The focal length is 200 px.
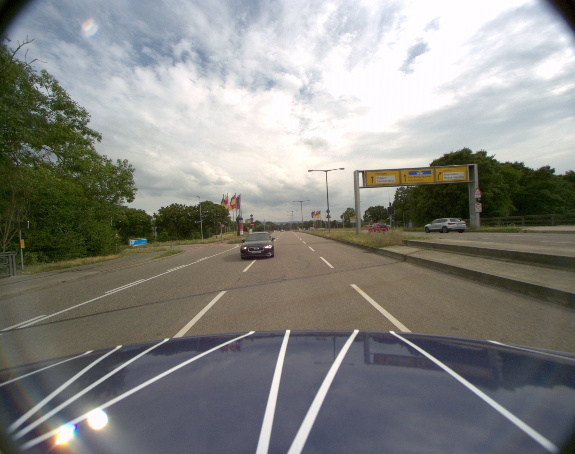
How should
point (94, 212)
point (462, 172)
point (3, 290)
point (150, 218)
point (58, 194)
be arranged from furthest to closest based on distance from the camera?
point (150, 218) > point (462, 172) > point (94, 212) > point (58, 194) > point (3, 290)

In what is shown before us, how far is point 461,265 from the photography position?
6620 mm

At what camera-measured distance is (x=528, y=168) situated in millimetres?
36113

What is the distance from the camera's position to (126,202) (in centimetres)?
2146

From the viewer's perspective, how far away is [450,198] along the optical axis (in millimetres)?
29849

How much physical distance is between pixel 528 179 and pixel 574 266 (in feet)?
158

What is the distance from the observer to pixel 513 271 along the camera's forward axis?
17.7 feet

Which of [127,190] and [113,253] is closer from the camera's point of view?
[113,253]

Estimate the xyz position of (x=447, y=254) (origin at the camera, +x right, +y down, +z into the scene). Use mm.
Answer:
(6221, 982, 7923)

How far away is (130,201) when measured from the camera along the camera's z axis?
2134cm

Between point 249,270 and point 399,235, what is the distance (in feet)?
33.3

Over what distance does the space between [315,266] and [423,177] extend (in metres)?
18.8

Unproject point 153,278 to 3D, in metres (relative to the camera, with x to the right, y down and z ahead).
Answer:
(-5.45, 1.97, 8.16)

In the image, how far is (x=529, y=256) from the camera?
601cm

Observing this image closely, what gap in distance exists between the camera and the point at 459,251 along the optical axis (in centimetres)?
764

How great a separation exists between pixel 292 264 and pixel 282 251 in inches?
173

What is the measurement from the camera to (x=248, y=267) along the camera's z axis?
906cm

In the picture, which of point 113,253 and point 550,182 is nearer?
point 113,253

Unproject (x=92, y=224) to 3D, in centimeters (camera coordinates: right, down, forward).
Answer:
(-1412, -34, 1452)

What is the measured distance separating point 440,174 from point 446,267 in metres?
19.1

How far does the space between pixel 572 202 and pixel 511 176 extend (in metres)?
24.2

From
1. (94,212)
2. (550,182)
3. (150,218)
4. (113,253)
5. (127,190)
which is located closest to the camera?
(94,212)

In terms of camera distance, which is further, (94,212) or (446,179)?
(446,179)
